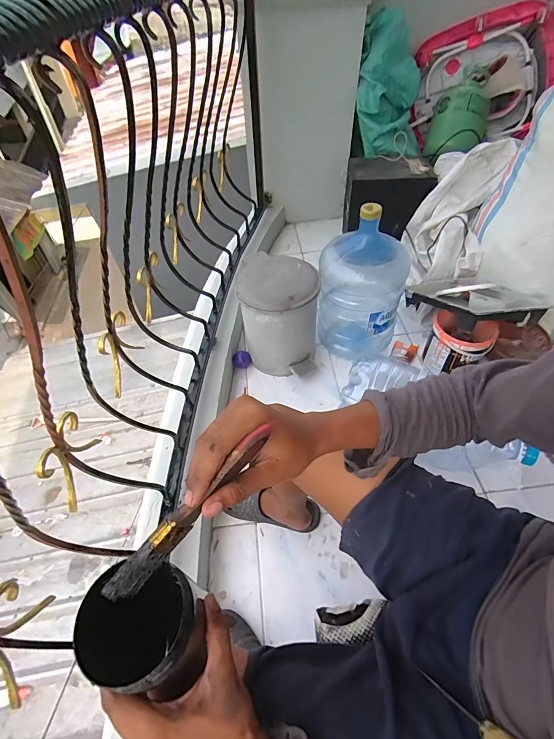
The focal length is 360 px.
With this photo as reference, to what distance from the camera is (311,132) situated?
1.629 meters

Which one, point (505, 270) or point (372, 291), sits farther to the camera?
point (505, 270)

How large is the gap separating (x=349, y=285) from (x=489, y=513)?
722 mm

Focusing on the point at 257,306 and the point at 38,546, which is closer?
the point at 257,306

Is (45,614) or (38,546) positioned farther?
(38,546)

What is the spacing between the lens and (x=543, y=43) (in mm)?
1875

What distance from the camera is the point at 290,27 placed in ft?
4.210

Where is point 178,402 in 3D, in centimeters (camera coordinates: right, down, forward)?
(-25.2, 8.5, 92.5)

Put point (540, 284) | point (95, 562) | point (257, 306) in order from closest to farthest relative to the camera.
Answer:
point (257, 306) < point (540, 284) < point (95, 562)

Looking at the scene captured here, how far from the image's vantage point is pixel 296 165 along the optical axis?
5.631 ft

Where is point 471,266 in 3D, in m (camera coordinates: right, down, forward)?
(0.693, -0.365, 1.288)

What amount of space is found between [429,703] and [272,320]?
83.8 cm

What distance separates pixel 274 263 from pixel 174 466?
63.5 centimetres

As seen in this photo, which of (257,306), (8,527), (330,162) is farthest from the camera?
(8,527)

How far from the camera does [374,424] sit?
371 millimetres

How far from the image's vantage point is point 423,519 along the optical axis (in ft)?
1.453

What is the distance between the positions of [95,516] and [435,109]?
2813mm

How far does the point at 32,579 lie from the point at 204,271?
1.885 m

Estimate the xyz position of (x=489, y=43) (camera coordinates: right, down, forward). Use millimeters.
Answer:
(1026, -1574, 1748)

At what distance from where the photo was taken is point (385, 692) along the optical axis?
1.215 feet

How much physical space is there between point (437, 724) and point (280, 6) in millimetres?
1789

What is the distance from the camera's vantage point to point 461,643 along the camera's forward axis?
15.28 inches

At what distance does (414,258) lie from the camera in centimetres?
153.6
